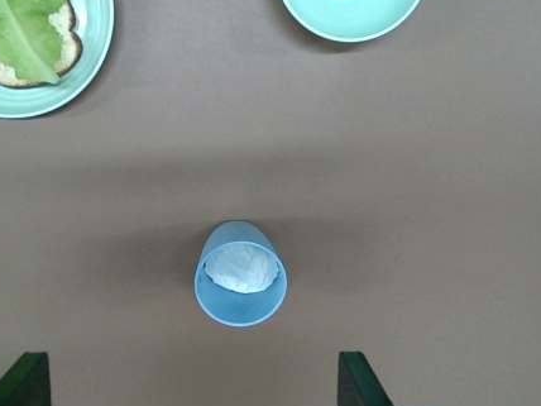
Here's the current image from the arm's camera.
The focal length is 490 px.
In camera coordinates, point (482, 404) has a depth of 60.6 cm.
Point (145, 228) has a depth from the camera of 50.7 cm.
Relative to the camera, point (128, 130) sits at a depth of 48.0 cm.
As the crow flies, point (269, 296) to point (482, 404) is 32.3 cm.
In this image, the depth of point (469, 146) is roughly 52.5 cm.
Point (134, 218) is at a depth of 50.3 cm.
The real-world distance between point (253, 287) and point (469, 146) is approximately 26.8 cm.
